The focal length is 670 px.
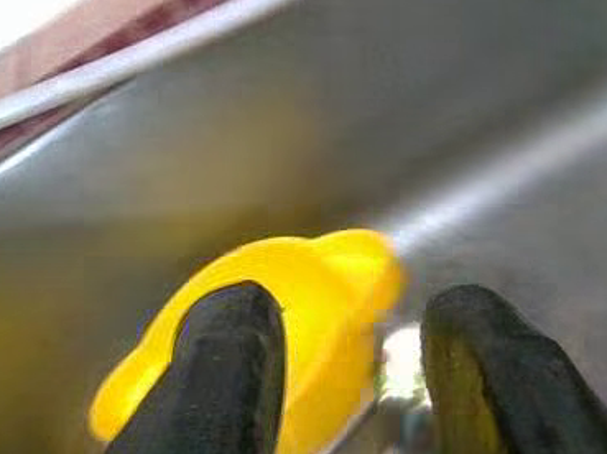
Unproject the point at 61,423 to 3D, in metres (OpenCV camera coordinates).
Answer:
(-0.109, 0.089, 0.289)

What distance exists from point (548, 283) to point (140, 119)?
0.603ft

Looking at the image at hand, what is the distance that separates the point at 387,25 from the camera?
0.849 ft

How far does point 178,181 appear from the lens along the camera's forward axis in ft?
0.911

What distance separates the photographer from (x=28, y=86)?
26.6 centimetres

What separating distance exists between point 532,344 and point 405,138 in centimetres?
22.6

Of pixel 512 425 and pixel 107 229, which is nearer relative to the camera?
pixel 512 425

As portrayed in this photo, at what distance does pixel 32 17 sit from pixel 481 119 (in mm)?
211

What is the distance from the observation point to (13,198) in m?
0.261

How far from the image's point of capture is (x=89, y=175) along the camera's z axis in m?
0.266

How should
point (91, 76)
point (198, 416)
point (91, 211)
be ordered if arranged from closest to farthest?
point (198, 416)
point (91, 76)
point (91, 211)

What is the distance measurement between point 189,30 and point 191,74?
1.7cm

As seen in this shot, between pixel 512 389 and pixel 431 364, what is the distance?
26mm

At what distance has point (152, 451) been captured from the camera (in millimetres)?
60

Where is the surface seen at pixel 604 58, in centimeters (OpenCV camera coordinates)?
(13.1, -7.3, 29.3)

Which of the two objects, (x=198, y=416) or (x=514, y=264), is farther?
(x=514, y=264)

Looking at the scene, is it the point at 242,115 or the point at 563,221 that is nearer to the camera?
the point at 242,115

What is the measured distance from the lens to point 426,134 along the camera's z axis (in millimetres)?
297

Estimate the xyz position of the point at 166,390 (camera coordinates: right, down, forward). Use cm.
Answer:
(-1.4, 1.7, 6.8)

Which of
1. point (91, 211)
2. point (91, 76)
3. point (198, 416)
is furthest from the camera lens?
point (91, 211)

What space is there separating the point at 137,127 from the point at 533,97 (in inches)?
6.83

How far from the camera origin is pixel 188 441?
6.0cm

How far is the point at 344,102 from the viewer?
0.905 ft
